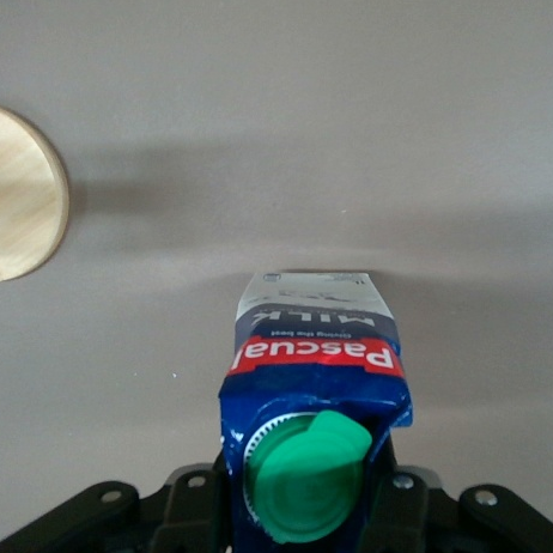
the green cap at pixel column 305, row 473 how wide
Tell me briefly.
Around 3 cm, I'd say.

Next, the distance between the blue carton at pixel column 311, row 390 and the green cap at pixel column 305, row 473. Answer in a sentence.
My estimate is 2 cm.

